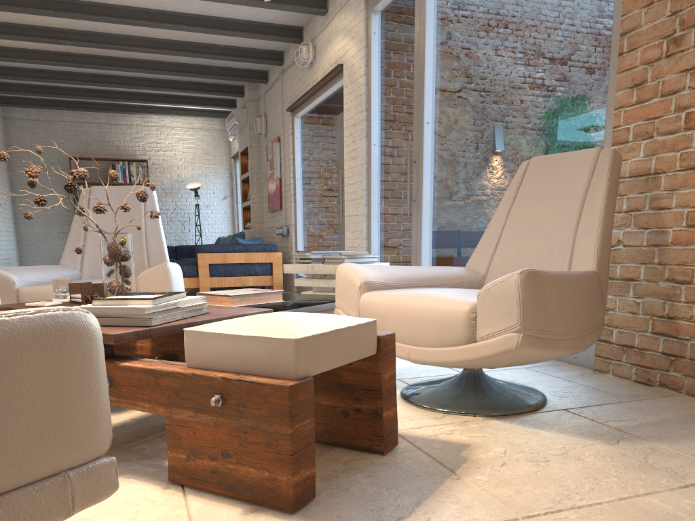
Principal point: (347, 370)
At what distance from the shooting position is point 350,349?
1535mm

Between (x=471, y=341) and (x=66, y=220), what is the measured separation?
428 inches

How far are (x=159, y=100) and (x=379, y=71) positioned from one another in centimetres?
586

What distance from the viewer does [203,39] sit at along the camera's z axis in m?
7.06

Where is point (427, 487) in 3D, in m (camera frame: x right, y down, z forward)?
(0.20, 0.30, 1.52)

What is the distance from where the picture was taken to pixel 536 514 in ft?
4.46

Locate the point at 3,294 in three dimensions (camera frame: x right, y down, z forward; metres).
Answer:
(-1.78, -0.40, 3.06)

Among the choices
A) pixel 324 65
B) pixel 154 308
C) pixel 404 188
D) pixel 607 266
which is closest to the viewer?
pixel 154 308

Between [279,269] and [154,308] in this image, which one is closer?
[154,308]

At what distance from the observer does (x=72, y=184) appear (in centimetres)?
208

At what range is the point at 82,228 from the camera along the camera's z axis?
370 cm

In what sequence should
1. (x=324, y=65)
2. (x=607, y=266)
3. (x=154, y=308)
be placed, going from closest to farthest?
(x=154, y=308), (x=607, y=266), (x=324, y=65)

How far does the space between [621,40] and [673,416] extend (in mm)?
1653

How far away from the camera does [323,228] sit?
690cm

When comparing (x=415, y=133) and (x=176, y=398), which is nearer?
(x=176, y=398)

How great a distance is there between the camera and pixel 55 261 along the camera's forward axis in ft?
35.9

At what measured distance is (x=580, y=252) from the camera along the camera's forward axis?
2.29 metres

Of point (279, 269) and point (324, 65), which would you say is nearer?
point (324, 65)

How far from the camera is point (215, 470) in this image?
4.80 feet

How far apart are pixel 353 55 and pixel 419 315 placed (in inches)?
168

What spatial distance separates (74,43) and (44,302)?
231 inches

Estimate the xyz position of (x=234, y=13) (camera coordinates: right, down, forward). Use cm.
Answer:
(-120, -380, 629)

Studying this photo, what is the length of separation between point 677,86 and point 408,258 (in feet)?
8.81
